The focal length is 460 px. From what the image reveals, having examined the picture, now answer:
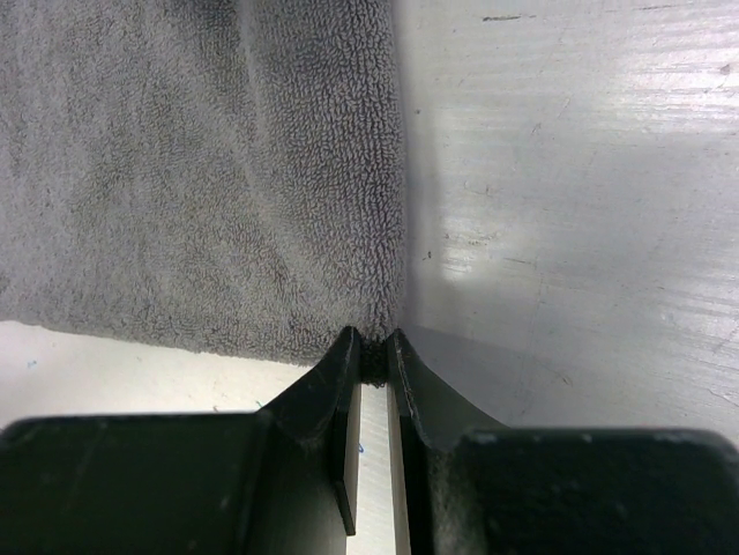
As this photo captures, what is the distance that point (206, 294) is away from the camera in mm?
182

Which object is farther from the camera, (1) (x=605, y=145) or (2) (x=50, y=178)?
(2) (x=50, y=178)

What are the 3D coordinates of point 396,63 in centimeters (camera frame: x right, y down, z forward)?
(0.5, -6.4, 13.0)

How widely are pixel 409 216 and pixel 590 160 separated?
0.171ft

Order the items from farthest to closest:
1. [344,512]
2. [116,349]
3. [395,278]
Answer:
[116,349]
[395,278]
[344,512]

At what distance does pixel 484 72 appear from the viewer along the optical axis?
0.391ft

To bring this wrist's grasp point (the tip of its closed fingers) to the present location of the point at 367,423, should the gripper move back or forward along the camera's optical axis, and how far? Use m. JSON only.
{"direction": "forward", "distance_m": 0.019}

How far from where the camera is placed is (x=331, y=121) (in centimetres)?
13.9

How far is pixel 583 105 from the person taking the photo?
11.0 cm

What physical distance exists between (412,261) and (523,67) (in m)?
0.06

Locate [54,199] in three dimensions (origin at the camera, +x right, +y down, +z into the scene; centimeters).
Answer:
(-15.9, -4.2, 22.0)

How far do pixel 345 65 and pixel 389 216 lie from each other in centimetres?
4.6

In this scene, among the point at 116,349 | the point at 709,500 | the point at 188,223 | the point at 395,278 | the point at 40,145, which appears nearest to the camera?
the point at 709,500

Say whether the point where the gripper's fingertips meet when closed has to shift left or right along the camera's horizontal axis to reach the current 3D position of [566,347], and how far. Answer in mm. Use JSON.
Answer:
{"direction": "right", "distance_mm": 54}

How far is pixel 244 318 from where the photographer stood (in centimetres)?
17.5

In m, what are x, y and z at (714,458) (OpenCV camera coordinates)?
(0.024, 0.012, 0.032)

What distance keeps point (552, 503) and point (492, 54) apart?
11.6 centimetres

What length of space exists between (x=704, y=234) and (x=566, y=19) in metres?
0.06

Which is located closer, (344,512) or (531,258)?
(344,512)

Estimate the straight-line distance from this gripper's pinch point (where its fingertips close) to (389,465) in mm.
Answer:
47

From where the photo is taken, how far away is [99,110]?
0.19m

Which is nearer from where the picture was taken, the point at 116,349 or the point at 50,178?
the point at 50,178

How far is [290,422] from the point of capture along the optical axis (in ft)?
0.25

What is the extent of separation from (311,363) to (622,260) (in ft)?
0.35

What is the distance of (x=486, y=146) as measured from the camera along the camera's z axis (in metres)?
0.12

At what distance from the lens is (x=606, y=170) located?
0.363ft

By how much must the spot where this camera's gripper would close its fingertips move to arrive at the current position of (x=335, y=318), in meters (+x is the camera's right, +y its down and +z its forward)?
(-0.013, -0.007, 0.004)
